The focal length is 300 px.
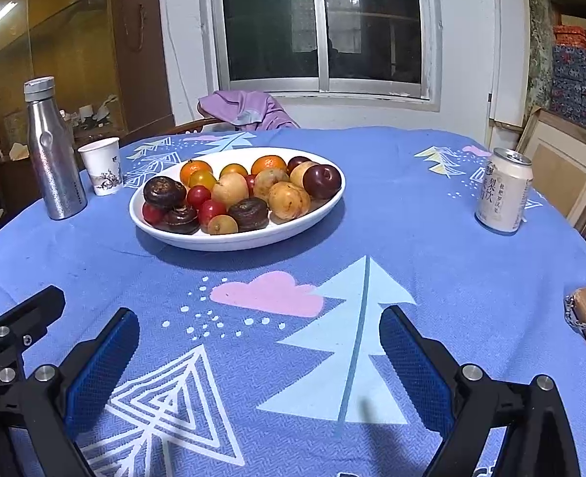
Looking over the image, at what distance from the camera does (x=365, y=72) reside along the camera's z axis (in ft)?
4.43

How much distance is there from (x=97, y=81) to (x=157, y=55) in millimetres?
358

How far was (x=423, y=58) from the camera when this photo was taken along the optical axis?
123.1 cm

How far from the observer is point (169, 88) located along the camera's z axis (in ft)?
4.51

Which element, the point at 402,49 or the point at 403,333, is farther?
the point at 402,49

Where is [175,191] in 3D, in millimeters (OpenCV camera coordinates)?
(-123, -49, 296)

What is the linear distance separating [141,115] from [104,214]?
1.07 m

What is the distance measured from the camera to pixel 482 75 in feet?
3.65

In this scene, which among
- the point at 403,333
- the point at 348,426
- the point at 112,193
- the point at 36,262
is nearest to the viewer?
the point at 403,333

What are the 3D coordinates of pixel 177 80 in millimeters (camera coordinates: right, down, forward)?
(-596, -838, 1351)

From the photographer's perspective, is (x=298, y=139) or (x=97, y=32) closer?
(x=298, y=139)

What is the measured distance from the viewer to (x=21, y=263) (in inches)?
10.23

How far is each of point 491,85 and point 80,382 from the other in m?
1.70

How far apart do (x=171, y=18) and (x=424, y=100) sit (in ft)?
4.51

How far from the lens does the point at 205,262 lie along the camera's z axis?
0.912 feet

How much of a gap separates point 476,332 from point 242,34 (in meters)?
1.68

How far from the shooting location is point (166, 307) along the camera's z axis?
0.746 feet

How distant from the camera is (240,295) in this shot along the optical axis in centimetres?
24.2

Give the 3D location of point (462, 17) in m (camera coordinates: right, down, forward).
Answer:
(0.855, -1.023, 0.976)

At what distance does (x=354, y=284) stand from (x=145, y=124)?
1.35 metres

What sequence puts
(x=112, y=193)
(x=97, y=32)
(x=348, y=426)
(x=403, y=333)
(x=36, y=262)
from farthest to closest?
(x=97, y=32)
(x=112, y=193)
(x=36, y=262)
(x=348, y=426)
(x=403, y=333)

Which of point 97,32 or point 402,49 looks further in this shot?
point 402,49

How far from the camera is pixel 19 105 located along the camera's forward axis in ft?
3.68
